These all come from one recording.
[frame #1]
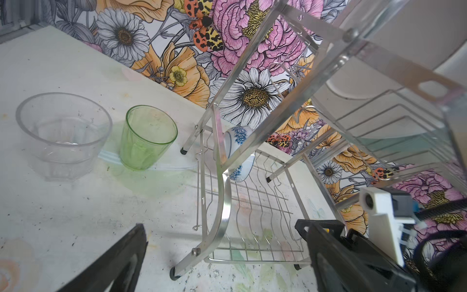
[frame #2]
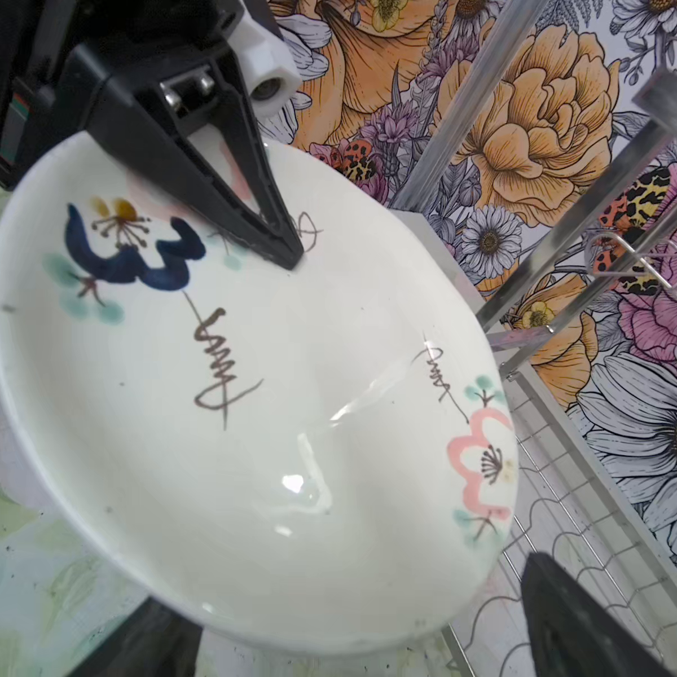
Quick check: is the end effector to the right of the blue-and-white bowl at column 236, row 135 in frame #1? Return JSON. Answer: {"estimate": false}
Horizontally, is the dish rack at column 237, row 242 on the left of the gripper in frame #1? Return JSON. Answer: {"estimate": false}
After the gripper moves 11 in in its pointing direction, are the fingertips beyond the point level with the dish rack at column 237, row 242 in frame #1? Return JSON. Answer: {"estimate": true}
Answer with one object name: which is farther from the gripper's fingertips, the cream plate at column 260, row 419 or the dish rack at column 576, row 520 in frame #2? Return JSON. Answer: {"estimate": "dish rack"}
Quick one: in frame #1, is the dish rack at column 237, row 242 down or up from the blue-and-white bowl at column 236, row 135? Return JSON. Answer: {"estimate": "down"}
